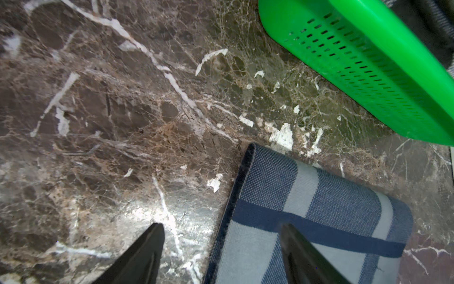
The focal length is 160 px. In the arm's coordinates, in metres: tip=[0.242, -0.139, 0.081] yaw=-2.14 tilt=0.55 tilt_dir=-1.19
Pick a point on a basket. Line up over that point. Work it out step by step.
Basket: pixel (349, 37)
Going straight down, the gripper lands at: (199, 193)
Offset right in the image ≈ 0.097 m
Offset up in the image ≈ 0.121 m
Image right, in the arm's axes = (cos(yaw), sin(yaw)) = (cos(-2.14), sin(-2.14)) = (-0.539, -0.842)
Image up, in the arm's axes = (-sin(yaw), cos(yaw)) = (0.842, -0.539)
Move = offset right × image right + offset up × image up = 0.097 × (-0.539, -0.842) + 0.121 × (0.842, -0.539) = (0.050, -0.147) m
New position = tip + move = (0.242, -0.139) + (0.050, -0.147) = (0.292, -0.286) m
Length of the move = √(0.050² + (-0.147)²) = 0.155 m
Lined up already (within 0.02 m)? 0.155 ≥ 0.02, so no
